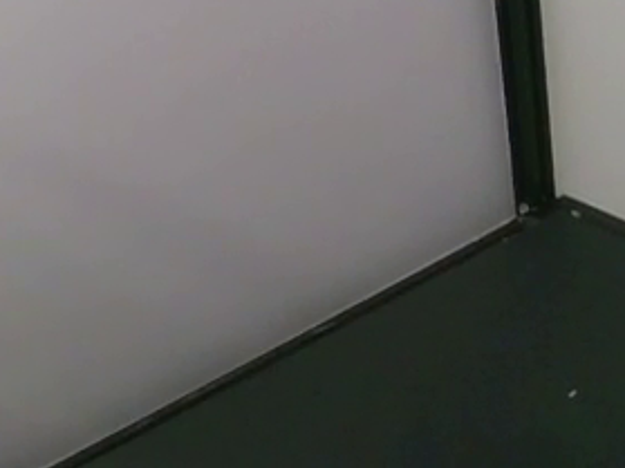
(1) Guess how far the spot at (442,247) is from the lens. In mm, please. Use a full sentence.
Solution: The distance from the camera to the spot at (442,247) is 1004 millimeters.
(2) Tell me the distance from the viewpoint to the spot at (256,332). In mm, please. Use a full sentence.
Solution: From the viewpoint of this photo, the spot at (256,332) is 909 millimeters away.
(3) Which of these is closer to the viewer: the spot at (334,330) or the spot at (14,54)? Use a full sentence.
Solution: Of the spot at (334,330) and the spot at (14,54), the camera is closer to the spot at (14,54).
